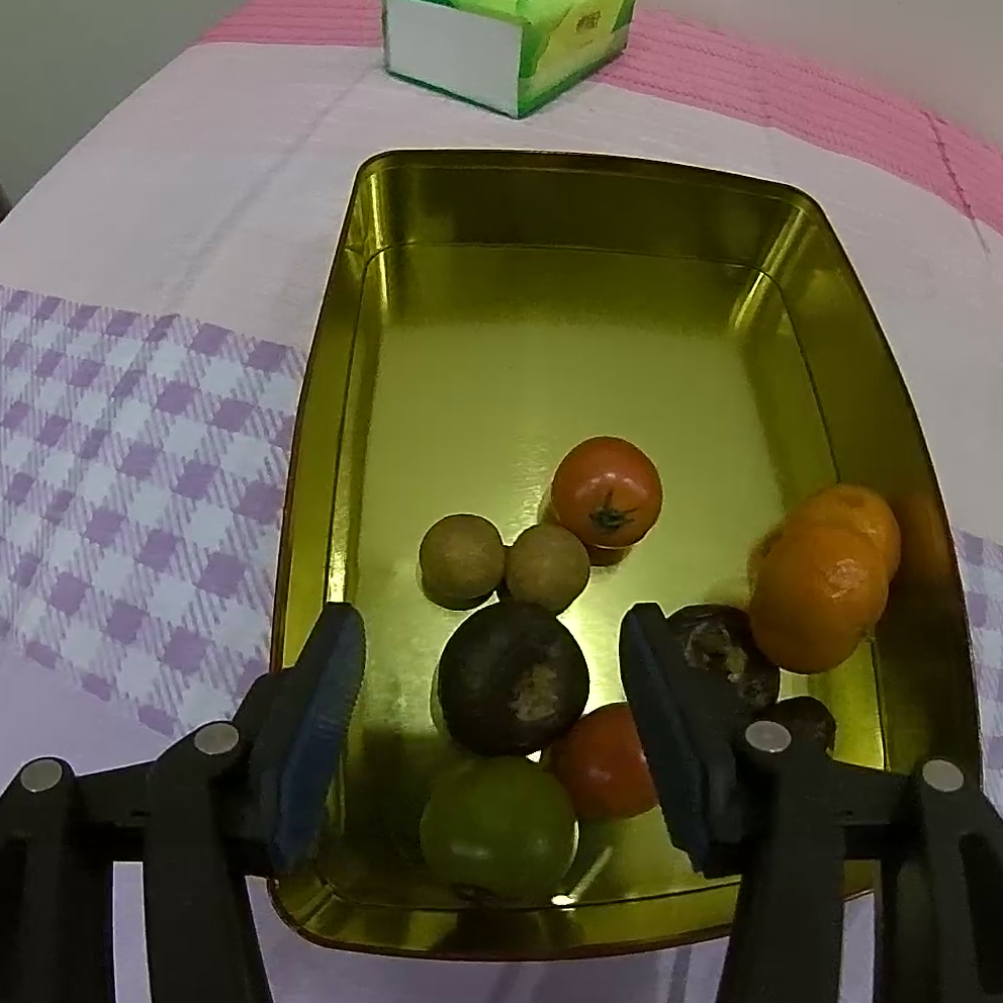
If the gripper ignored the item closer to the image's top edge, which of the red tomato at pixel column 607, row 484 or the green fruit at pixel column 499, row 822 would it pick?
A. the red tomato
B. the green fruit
B
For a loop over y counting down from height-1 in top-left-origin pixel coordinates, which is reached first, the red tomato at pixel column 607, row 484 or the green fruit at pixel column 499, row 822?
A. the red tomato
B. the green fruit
B
